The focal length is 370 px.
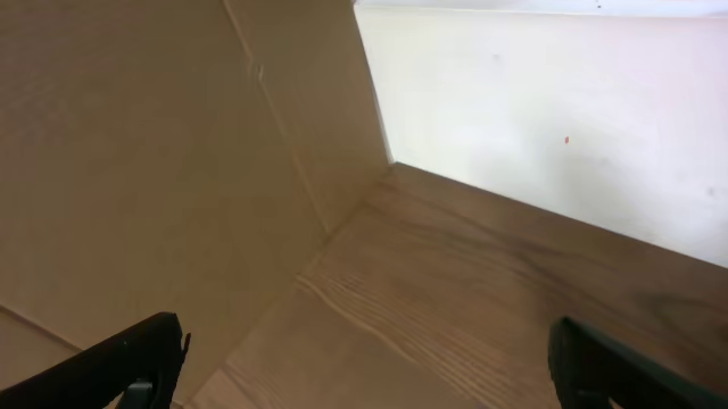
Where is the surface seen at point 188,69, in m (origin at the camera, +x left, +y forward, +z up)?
(0.220, 0.452, 0.167)

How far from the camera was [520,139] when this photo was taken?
598 mm

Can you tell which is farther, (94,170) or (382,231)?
(382,231)

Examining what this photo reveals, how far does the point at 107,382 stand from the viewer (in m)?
0.069

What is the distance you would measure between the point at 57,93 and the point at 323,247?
491mm

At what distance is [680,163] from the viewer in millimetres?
464

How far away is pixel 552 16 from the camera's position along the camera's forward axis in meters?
0.439

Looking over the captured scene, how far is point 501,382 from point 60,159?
0.601 m

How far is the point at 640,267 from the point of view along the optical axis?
56.1 centimetres

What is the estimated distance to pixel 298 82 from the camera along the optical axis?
58.8 centimetres

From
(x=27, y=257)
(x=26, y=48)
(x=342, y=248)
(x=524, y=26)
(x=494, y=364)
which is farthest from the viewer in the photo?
(x=342, y=248)

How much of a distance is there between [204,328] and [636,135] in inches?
27.09

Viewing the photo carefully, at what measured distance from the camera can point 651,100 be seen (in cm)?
43.5

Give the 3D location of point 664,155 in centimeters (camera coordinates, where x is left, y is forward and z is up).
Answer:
(-38.4, 47.1, 6.4)

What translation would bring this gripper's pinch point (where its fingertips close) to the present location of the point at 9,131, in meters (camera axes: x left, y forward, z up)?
(0.337, 0.251, 0.104)

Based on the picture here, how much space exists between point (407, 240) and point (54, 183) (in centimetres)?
53.1

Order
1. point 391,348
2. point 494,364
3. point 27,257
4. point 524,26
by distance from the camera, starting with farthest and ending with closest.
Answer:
point 391,348, point 494,364, point 524,26, point 27,257

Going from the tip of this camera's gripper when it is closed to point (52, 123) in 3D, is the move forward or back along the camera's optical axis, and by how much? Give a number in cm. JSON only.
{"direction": "forward", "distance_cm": 27.3}

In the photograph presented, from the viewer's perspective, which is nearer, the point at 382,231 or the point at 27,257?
the point at 27,257

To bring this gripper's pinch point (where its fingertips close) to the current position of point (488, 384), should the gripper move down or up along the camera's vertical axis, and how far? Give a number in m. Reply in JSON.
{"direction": "down", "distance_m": 0.217}

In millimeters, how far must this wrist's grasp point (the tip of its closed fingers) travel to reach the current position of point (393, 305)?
553

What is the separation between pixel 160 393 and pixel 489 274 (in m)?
0.598

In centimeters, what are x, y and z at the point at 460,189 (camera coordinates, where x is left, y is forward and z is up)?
(-19.2, 76.0, 3.3)

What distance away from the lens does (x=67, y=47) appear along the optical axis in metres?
0.359

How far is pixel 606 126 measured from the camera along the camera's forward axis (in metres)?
0.492

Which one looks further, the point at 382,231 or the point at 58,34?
the point at 382,231

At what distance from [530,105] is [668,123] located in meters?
0.166
